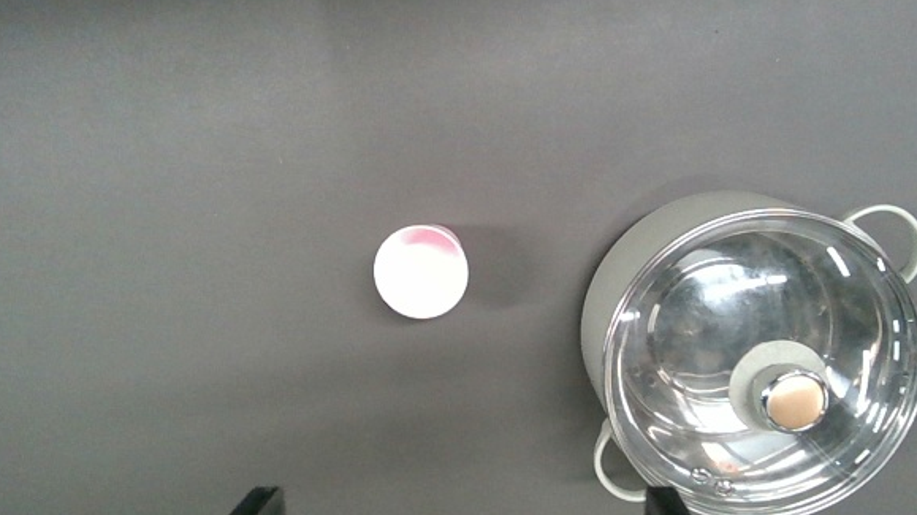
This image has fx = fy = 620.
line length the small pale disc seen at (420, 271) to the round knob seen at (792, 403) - 30.2 cm
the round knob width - 4.0 cm
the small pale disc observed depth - 52.4 cm
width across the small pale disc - 8.2 cm
